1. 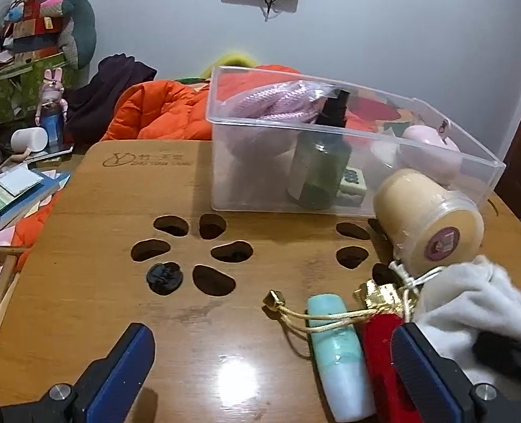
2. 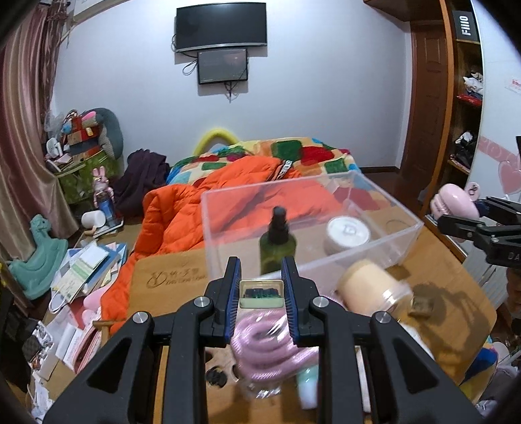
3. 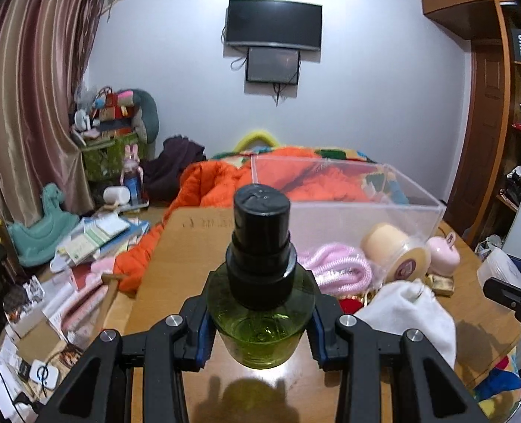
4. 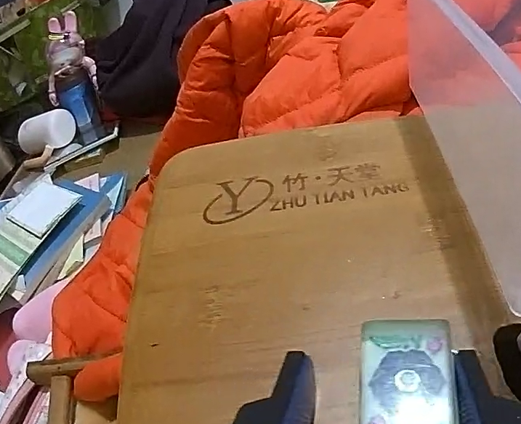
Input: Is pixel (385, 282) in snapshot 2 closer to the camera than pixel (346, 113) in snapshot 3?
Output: Yes
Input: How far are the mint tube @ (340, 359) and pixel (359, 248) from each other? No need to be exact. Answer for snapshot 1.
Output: 4 in
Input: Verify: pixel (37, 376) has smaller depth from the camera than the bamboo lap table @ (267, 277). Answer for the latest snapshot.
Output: No
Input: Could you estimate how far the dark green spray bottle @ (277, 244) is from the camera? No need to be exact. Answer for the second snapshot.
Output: 8 in
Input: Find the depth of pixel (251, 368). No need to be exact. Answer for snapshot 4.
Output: 5 in
